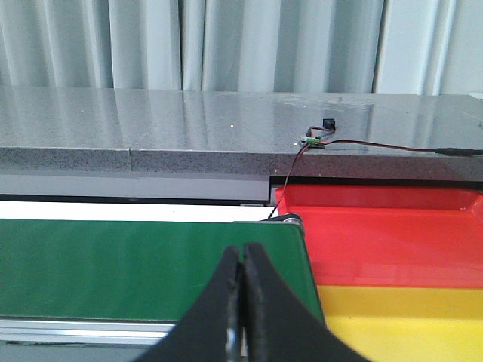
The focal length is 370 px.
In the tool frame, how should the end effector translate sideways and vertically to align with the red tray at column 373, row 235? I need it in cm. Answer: The gripper should go 18.2 cm to the right and 19.5 cm down.
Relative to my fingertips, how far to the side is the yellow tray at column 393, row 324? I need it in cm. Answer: Best guess: 14.6 cm to the right.
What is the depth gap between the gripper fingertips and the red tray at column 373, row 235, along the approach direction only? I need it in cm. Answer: I'd say 36.1 cm.
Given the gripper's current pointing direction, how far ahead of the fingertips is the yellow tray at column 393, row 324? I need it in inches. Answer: Something like 7.6 in.
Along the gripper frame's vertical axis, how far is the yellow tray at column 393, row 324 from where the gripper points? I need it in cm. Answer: Shift 19.7 cm down.
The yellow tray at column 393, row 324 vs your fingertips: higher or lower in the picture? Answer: The yellow tray at column 393, row 324 is lower in the picture.
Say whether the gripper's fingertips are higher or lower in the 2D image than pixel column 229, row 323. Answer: In the 2D image, the gripper's fingertips appear higher than pixel column 229, row 323.
